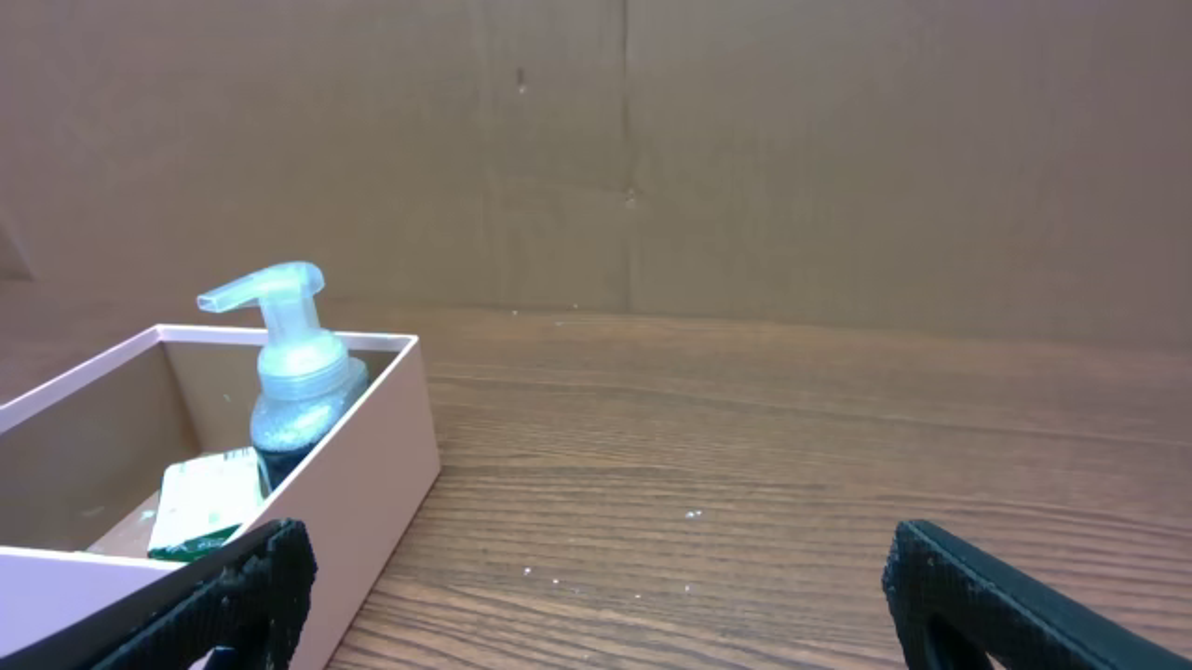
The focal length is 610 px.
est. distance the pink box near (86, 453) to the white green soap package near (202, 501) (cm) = 7.4
